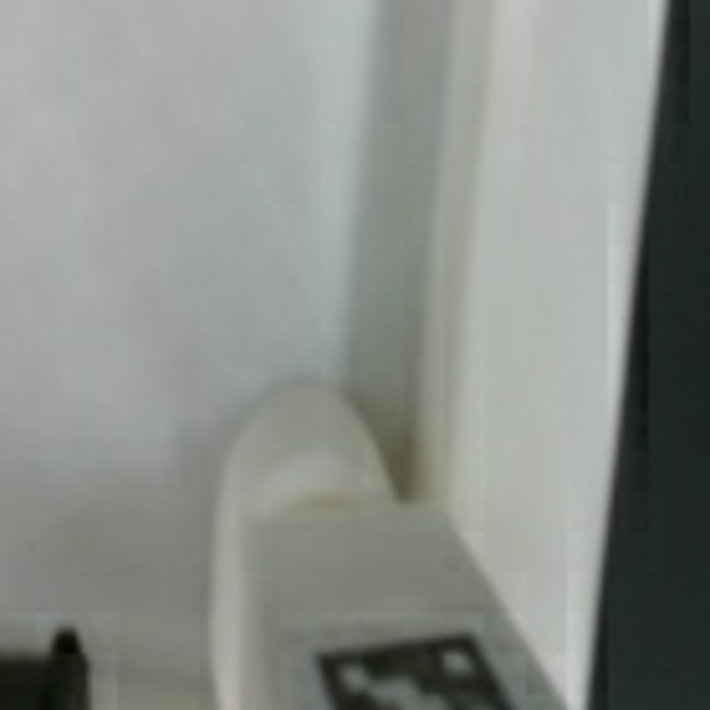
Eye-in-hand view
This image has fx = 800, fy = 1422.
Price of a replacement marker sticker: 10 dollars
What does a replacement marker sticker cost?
10 dollars

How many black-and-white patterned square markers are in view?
One

How far away from the viewer does the spot at (574, 661) sit? Measure in m.
0.136 m

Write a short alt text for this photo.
A blurry close-up of a pale rounded part and a block-like piece with a black-and-white square marker, beside a white upright edge.

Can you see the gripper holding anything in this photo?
No, nothing can be seen held in a gripper here.

I'd like to know which is nearer the camera: the spot at (395, 462) or the spot at (395, 676).
the spot at (395, 676)

